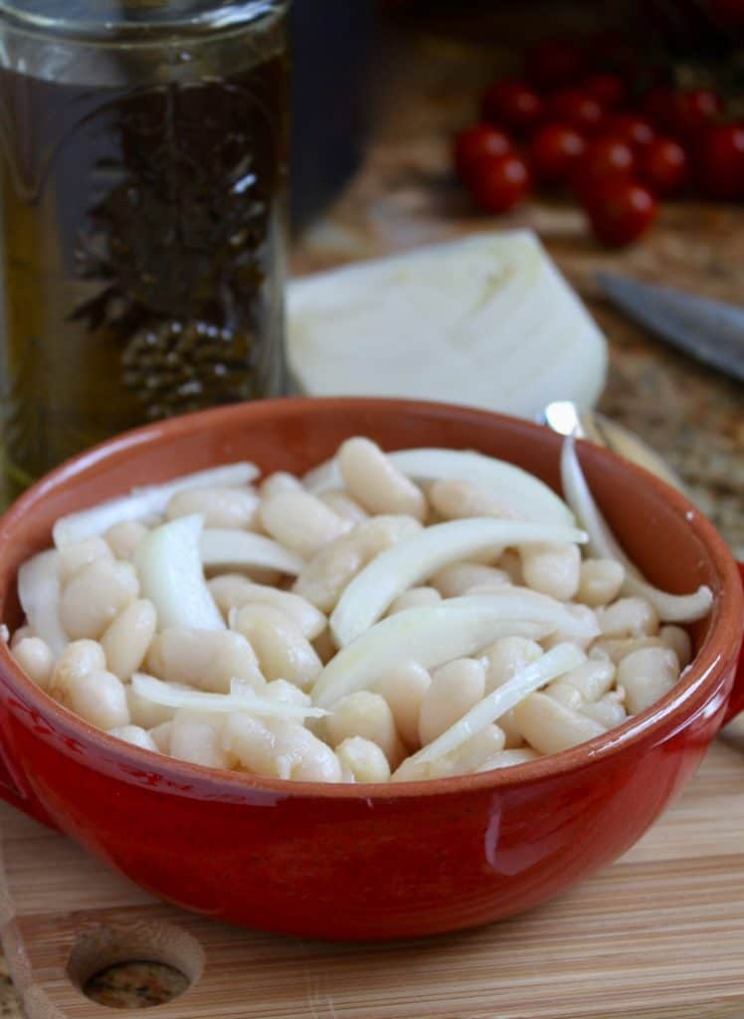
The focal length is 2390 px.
Give an estimate of the distance between the cannellini bean at (349, 558) and the onion slice at (467, 471). [m] Digits only. 0.044
please estimate depth for the cannellini bean at (349, 558)
[m] Digits only. 0.484
From this vantage point, how far off is the cutting board hole in m? Digits only. 0.450
Any idea how far the cutting board hole at (134, 963) is from the cherry tomato at (620, 211) in m? Digits only. 0.388
Has the cherry tomato at (620, 211) got more than 0.36 meters of space between it and the camera? Yes
